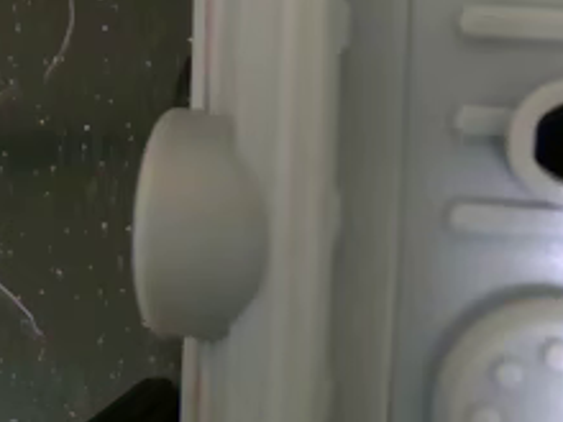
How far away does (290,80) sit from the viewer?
58mm

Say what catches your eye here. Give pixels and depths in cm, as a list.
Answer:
- robot toy (528, 164): 5.5 cm

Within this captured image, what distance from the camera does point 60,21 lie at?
114mm

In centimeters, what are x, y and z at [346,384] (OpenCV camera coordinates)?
(0.5, 1.2, 5.9)

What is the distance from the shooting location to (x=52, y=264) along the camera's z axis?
0.116 meters

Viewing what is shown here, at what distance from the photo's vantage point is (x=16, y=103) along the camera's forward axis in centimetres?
11.5

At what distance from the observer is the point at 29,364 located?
117 mm

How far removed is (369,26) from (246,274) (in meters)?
0.020

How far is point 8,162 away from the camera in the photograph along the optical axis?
11.6 cm

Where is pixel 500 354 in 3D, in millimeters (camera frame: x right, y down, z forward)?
(15, 10, 56)

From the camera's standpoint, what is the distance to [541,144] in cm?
5.7

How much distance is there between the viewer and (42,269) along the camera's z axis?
116mm
